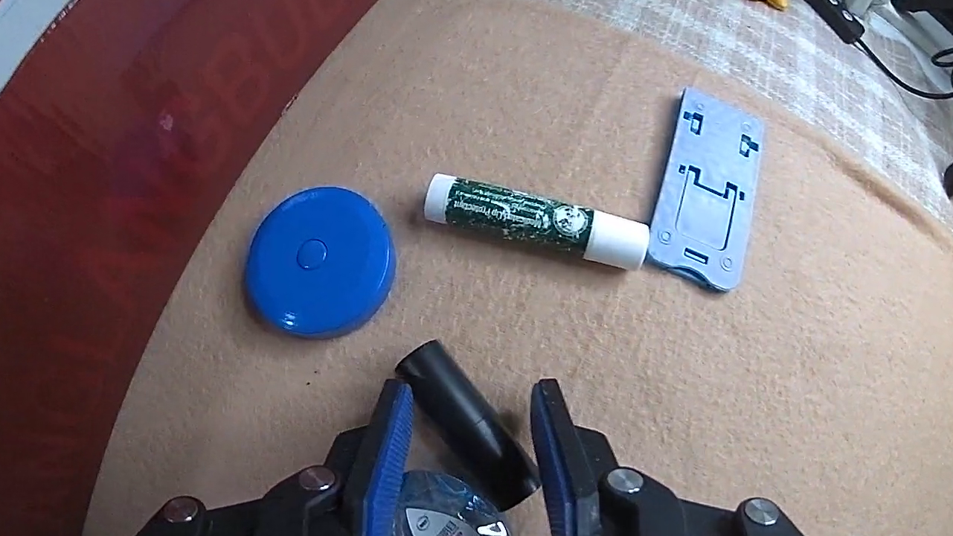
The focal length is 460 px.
the green-and-white tube width (real): 1.4 cm
the white cap at pixel x=617, y=243 observed depth: 13.4 cm
the green-and-white tube long side: 7.0 cm
the green-and-white tube at pixel x=460, y=202–the round blue disc at pixel x=320, y=266 distance: 4.8 cm
the round blue disc depth: 13.7 cm
